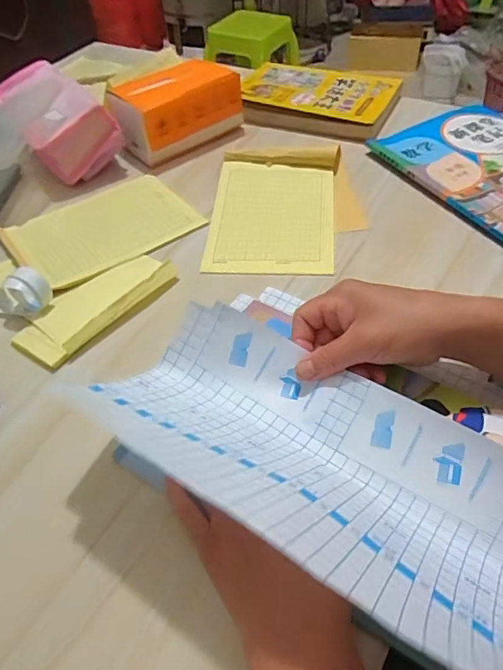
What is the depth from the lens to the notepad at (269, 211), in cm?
48.9
